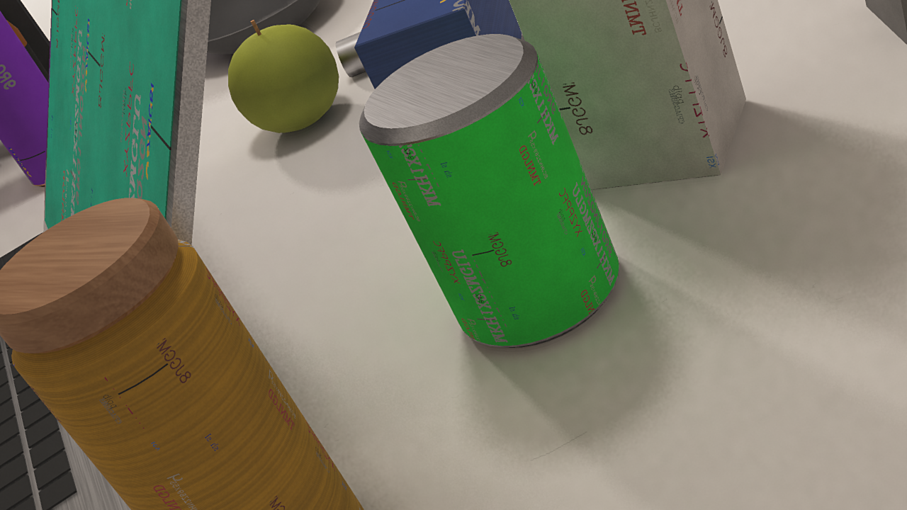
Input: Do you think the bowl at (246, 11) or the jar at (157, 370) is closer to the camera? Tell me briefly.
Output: the jar
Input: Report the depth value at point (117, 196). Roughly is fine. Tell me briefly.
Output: It's about 490 mm away.
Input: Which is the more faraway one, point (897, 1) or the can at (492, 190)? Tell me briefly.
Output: Point (897, 1) is further.
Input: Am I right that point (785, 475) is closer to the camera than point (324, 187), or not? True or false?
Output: True
